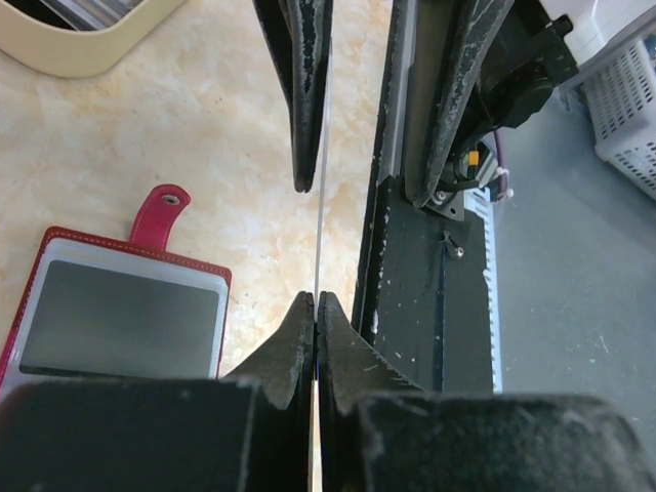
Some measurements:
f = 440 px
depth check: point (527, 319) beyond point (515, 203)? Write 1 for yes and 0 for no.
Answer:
0
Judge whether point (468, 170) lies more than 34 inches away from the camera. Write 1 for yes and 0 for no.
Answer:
0
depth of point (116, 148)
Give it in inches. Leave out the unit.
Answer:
10.7
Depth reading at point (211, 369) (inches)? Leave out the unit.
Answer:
9.1
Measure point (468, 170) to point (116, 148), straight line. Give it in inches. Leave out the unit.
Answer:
12.8
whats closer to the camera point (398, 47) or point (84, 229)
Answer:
point (84, 229)
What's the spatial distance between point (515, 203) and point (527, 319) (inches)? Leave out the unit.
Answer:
5.5
